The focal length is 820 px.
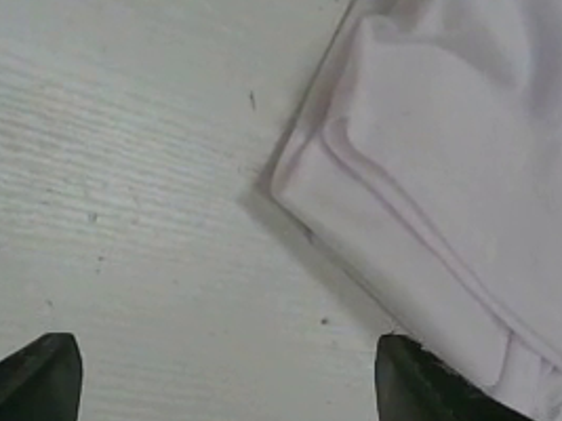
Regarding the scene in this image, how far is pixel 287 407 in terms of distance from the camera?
0.250 meters

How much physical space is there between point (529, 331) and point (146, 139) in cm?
16.3

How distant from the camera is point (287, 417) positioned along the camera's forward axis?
25.0cm

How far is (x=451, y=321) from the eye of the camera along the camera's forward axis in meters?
0.279

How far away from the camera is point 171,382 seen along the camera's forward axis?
223 mm

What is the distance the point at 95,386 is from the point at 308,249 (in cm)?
8.2

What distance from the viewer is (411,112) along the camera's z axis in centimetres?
28.0

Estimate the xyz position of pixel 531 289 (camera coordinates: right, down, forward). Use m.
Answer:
(0.093, 0.030, 0.307)

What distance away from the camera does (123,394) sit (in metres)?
0.214

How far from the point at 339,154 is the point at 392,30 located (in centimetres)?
5.2

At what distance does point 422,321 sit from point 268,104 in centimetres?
8.8

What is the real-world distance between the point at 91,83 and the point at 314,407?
0.120 metres

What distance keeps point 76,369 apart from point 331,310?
0.124 meters

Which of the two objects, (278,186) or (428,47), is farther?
(428,47)

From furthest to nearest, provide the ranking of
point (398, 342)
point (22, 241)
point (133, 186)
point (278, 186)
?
1. point (278, 186)
2. point (133, 186)
3. point (22, 241)
4. point (398, 342)

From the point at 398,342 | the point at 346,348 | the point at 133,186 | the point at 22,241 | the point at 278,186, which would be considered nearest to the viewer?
the point at 398,342

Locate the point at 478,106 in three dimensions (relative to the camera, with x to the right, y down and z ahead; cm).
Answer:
(7.1, -3.7, 30.1)

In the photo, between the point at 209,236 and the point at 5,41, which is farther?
the point at 209,236

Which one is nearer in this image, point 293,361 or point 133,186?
point 133,186

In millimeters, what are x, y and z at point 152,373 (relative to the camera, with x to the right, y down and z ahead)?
(-35, 44, 220)

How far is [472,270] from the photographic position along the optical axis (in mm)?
287

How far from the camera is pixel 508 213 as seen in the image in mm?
305

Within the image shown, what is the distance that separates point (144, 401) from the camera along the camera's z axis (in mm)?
218
